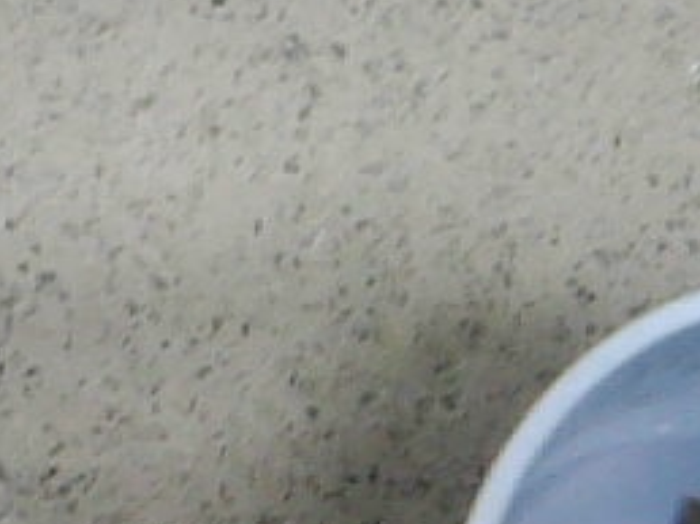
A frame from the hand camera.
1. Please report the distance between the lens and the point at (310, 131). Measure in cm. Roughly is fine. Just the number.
25
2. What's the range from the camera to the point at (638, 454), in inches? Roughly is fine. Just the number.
7
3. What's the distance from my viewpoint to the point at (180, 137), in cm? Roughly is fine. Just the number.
24
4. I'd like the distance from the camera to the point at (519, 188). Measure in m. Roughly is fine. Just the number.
0.24
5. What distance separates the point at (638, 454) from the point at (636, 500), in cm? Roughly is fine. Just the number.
2
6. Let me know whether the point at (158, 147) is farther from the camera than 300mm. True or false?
False.
